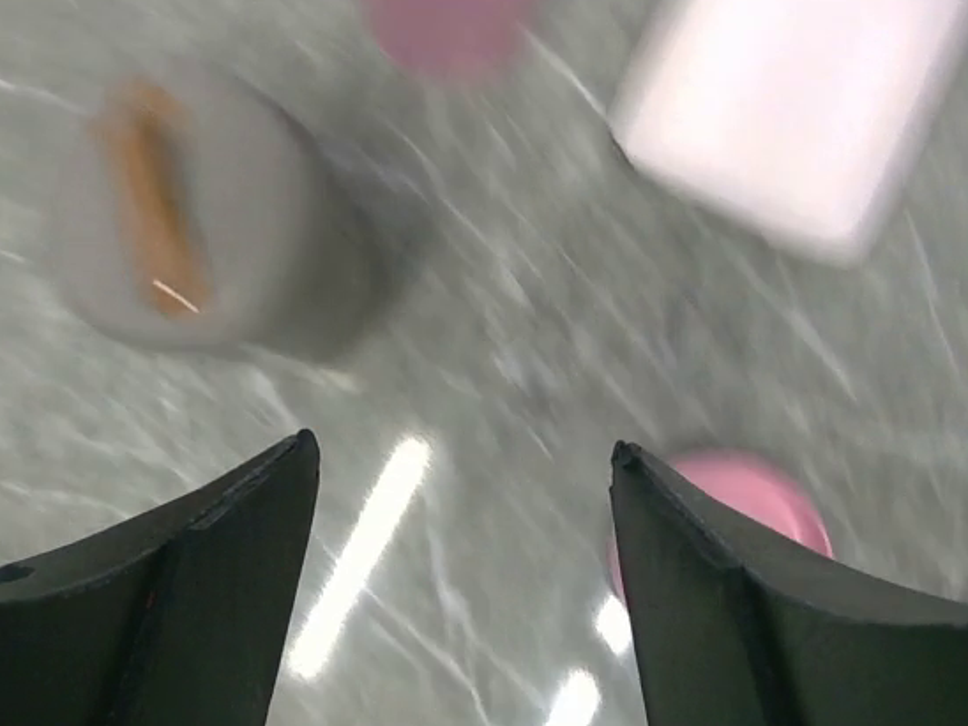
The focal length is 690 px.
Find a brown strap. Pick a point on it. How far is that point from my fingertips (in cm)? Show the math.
Where the fingertips would meet: pixel (462, 456), depth ~ 14.9 cm
Brown strap: pixel (142, 121), depth ~ 23.4 cm
Forward = object depth - fingertip depth = 23.4 - 14.9 = 8.5 cm
Right of the fingertips ~ -11.3 cm
Down from the fingertips ~ -10.4 cm
Total distance = sqrt(forward**2 + right**2 + down**2) = sqrt(8.5**2 + (-11.3)**2 + (-10.4)**2) = 17.6 cm
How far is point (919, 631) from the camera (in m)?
0.043
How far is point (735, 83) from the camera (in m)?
0.395
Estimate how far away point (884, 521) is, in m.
0.394
